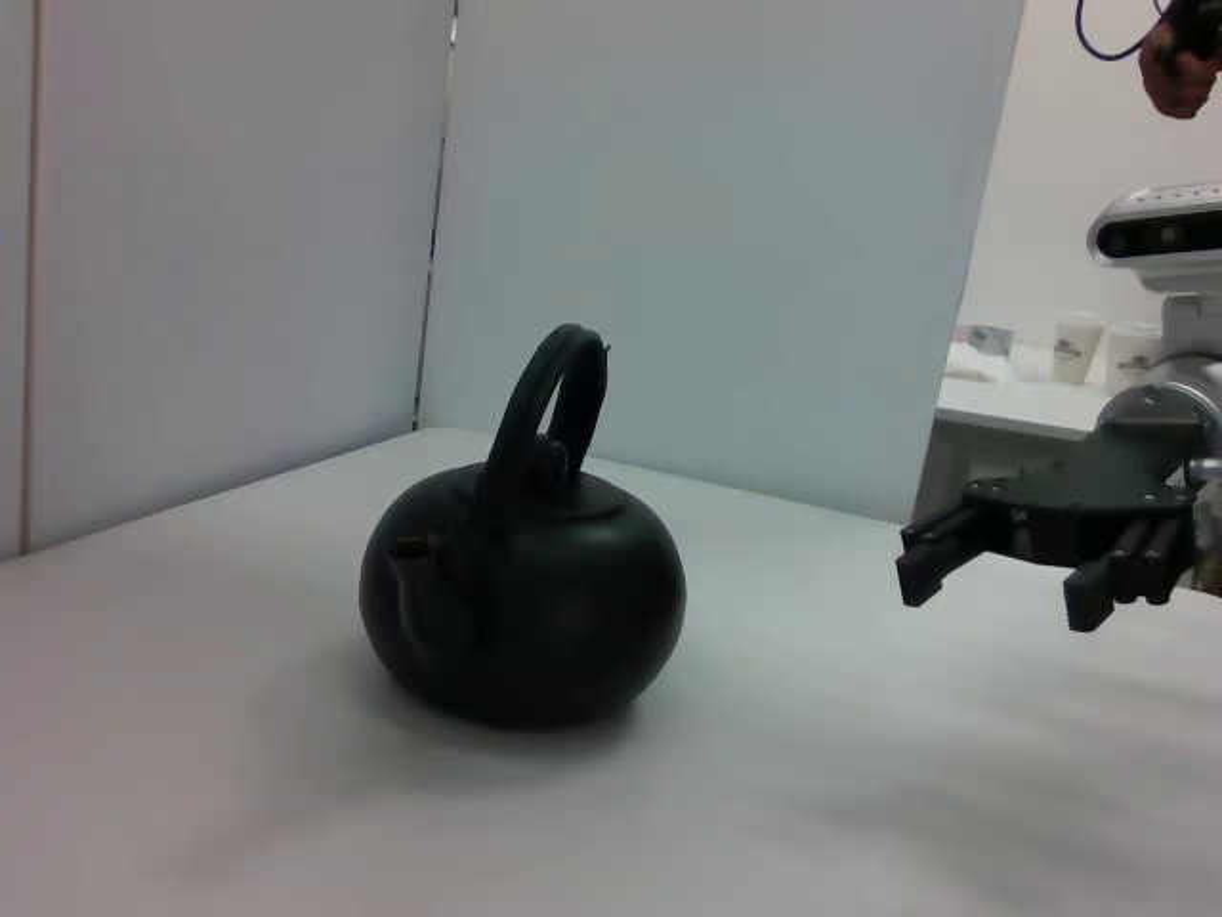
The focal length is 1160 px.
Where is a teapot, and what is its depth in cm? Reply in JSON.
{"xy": [526, 593], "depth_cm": 42.3}
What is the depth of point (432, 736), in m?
0.444
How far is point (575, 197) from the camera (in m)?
0.870
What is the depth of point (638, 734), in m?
0.466
